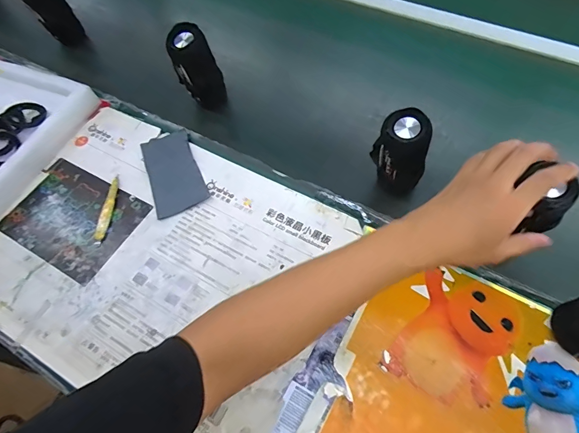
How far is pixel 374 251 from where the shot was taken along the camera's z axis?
36.8 cm

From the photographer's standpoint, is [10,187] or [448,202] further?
[10,187]

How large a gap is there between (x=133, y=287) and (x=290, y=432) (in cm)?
28.4

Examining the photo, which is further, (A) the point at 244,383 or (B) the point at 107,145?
(B) the point at 107,145

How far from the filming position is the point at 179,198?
596 mm

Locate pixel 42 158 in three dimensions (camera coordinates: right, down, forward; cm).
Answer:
(-42.7, -10.2, 66.4)

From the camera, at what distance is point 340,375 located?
18.20 inches

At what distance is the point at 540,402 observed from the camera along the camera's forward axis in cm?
42.8

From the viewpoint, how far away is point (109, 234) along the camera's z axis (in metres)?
0.58

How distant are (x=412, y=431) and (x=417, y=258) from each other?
0.21m

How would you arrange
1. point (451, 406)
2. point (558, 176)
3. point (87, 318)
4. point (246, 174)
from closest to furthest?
1. point (558, 176)
2. point (451, 406)
3. point (87, 318)
4. point (246, 174)

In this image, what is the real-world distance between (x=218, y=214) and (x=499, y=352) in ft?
1.39

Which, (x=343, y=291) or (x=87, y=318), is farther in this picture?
(x=87, y=318)

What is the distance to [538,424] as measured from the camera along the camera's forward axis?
1.379 feet

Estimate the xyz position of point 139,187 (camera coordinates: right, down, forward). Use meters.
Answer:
(-0.245, -0.049, 0.619)

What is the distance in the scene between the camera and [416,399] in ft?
1.46

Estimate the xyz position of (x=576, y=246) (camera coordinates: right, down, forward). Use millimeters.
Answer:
(432, 45, 536)

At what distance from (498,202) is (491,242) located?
41 millimetres

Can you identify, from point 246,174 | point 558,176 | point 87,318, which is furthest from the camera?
point 246,174

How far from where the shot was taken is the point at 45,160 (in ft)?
2.19

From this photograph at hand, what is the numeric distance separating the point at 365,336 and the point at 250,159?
12.62 inches

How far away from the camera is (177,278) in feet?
1.78

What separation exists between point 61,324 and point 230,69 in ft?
1.78
